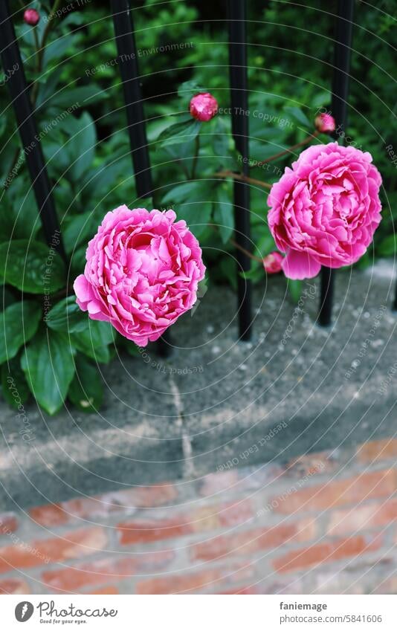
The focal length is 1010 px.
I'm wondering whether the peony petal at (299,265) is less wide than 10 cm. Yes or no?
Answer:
yes
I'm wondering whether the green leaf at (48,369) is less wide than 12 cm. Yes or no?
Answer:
yes
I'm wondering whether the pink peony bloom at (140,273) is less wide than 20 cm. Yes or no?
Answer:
yes
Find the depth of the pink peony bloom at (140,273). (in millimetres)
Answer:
~990 mm
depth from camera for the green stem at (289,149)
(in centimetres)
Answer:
~110.0 cm
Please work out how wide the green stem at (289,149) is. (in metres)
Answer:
~0.004 m
